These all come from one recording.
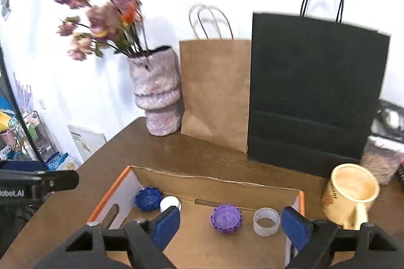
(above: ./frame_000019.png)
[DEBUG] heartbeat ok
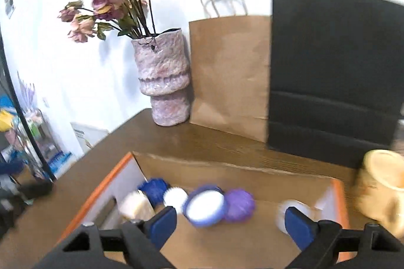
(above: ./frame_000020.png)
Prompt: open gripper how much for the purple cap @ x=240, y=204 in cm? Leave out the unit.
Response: 4

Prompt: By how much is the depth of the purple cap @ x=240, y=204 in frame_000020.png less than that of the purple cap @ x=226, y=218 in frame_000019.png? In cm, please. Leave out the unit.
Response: 6

